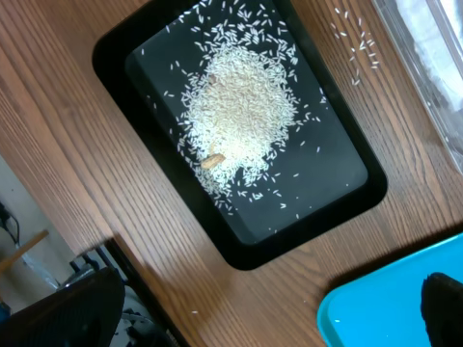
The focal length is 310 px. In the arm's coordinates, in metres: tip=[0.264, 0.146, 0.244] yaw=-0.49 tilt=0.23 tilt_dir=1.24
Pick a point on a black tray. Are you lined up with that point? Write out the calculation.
Black tray: pixel (338, 188)
Going straight down, the gripper lands at: (283, 153)
Error right in the image ~ 0.061 m
Error up in the image ~ -0.038 m
Image right, in the arm's axes = (cos(yaw), sin(yaw)) = (cos(-0.49), sin(-0.49)) = (0.882, -0.471)
Image up, in the arm's axes = (-sin(yaw), cos(yaw)) = (0.471, 0.882)
Move = error right * image right + error up * image up = 0.061 * (0.882, -0.471) + (-0.038) * (0.471, 0.882) = (0.036, -0.062) m
New position = tip + move = (0.264, 0.146) + (0.036, -0.062) = (0.300, 0.084) m
Length of the move = sqrt(0.036**2 + (-0.062)**2) = 0.072 m
Lined up (within 0.02 m)? 0.072 >= 0.02, so no
